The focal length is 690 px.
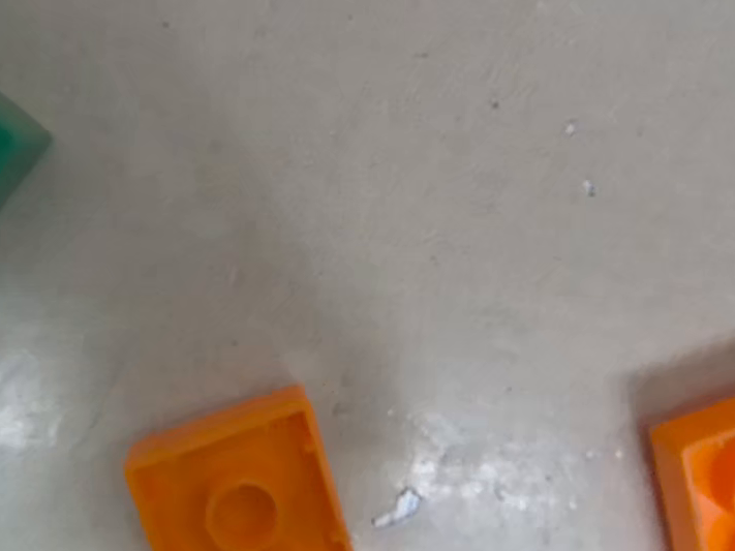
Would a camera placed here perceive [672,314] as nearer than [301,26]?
No

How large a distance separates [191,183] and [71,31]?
0.097ft

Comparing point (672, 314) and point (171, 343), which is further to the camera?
point (672, 314)

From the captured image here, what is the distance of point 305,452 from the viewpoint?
11.9 cm

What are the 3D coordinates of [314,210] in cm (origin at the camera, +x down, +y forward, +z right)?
(-1.1, 12.2, -1.0)

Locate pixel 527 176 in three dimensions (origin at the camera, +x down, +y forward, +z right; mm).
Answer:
(-17, 130, 28)

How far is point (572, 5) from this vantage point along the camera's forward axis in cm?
12.6

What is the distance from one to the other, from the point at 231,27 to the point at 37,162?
0.126 ft

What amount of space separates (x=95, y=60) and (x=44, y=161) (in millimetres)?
18

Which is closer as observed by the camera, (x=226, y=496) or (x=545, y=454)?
(x=226, y=496)

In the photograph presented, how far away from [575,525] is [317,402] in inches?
2.31

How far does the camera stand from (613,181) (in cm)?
13.4

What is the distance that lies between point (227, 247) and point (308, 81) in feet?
0.10

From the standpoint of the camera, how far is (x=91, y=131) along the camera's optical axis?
112mm

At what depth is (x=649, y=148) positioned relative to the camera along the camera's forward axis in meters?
0.13

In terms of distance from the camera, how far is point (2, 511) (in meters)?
0.12

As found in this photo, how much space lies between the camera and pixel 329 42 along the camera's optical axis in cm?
11.8

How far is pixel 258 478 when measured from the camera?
0.382 feet

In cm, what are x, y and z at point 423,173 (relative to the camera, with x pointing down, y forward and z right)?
(-1.7, 12.5, 0.9)

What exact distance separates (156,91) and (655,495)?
122mm

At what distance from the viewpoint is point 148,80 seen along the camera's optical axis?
4.42 inches
